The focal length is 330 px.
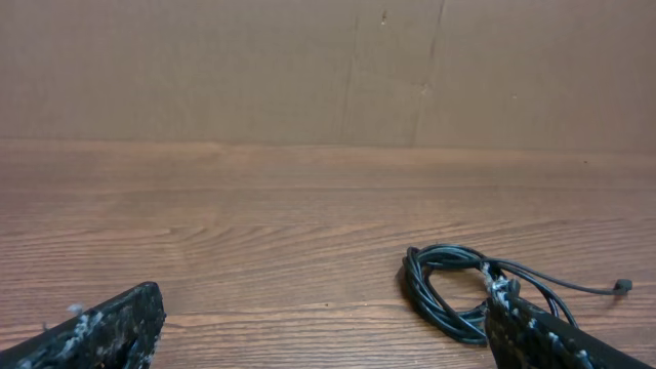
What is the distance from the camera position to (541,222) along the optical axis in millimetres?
461

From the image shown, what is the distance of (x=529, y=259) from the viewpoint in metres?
0.39

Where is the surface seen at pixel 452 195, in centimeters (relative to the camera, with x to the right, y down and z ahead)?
(18.8, 1.5, 50.7)

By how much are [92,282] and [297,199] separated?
0.800 ft

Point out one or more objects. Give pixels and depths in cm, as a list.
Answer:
- brown cardboard wall (328, 71): 57.1 cm

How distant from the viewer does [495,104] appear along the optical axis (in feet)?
2.15

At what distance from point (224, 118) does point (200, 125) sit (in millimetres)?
44

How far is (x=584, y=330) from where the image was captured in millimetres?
308

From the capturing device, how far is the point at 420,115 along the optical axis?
64.0cm

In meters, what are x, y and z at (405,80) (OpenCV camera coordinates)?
(0.138, -0.190, 0.602)

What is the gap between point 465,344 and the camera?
0.28 m

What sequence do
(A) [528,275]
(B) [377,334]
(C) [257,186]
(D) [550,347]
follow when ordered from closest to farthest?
(D) [550,347] < (B) [377,334] < (A) [528,275] < (C) [257,186]

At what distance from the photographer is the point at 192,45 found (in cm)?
51.5

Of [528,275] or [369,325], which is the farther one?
[528,275]

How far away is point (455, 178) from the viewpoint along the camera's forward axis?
0.56 meters

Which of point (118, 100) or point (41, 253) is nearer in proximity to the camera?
point (41, 253)

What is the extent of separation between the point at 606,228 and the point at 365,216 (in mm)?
346

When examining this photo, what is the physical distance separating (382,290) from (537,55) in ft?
1.87
